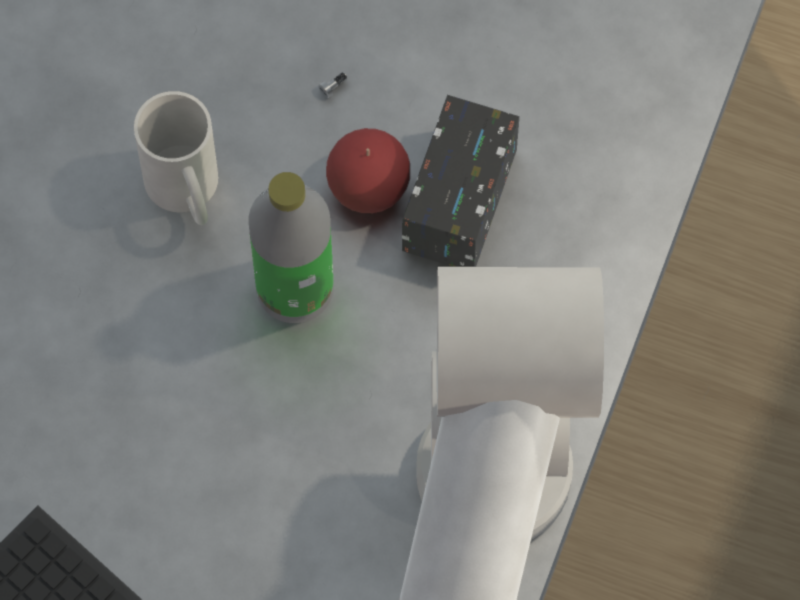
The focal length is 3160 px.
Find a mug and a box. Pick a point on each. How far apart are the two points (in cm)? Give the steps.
Mug: at (177, 153), depth ≈ 281.9 cm
Box: at (460, 183), depth ≈ 273.2 cm
Difference across the image ≈ 25.3 cm
Depth difference = 281.9 - 273.2 = 8.7 cm
Distance = √(difference across the image² + depth difference²) = √(25.3² + 8.7²) = 26.8 cm
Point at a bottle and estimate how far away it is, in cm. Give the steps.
Pixel: (291, 249)
Edges: (252, 251), (331, 243)
Size in pixels = √((331 - 252)² + (251 - 243)²) = 79 px
Actual size ≈ 6.7 cm
Distance = focal length · actual size / size in pixels = 3160 · 6.7 / 79 = 268.0 cm
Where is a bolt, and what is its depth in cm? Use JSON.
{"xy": [331, 84], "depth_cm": 283.6}
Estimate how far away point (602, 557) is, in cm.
342.6
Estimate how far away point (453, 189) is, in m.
2.730
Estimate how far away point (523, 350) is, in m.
2.089
